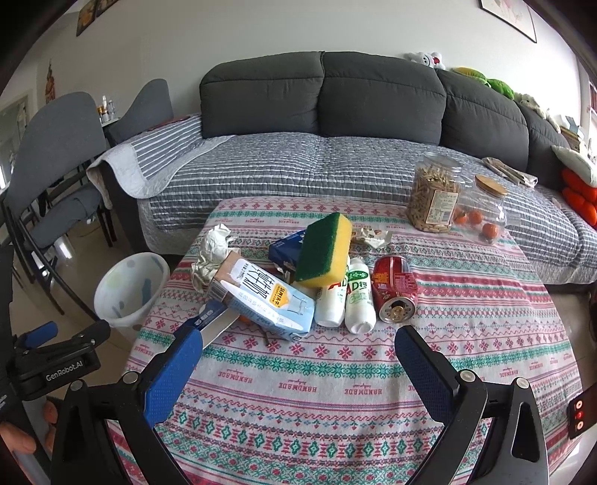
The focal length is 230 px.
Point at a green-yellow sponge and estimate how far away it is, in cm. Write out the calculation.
Location: (325, 250)
Opposite edges: (317, 287), (329, 214)
Span in the image = √((329 − 317)² + (287 − 214)²) = 74 px
Physical span ≈ 9.1 cm
Distance = focal length × physical span ÷ span in the image = 230 × 9.1 ÷ 74 = 28.3 cm
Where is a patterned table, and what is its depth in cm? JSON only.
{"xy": [336, 373], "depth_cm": 23.2}
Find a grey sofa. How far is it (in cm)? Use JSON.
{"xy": [336, 123], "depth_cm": 83.0}
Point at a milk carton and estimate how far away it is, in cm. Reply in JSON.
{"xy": [261, 299], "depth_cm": 23.8}
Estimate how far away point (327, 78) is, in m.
0.754
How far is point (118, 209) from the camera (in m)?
0.659
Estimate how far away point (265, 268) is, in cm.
36.3
